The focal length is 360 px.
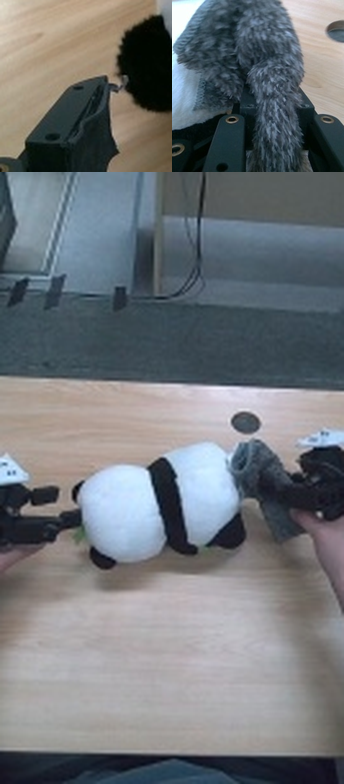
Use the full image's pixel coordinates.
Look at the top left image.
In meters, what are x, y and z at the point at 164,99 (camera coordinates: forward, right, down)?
(0.129, 0.029, 0.005)

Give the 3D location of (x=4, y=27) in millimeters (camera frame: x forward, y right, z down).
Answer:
(211, -42, -31)

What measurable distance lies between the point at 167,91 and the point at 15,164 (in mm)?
68

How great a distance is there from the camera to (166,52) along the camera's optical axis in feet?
0.38

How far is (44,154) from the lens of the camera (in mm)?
74

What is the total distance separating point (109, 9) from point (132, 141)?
0.309 ft

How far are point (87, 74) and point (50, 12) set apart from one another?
0.05 metres

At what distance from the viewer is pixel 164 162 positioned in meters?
0.16

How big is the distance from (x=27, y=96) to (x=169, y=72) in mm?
83

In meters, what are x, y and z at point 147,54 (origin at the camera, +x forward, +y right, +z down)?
(0.116, 0.020, -0.010)

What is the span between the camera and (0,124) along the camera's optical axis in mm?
171

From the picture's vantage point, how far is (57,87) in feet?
0.61

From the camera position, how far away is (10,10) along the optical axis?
8.67 inches

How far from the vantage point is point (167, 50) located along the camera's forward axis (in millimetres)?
117

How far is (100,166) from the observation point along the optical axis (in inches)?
3.63

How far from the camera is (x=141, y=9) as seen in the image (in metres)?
0.23
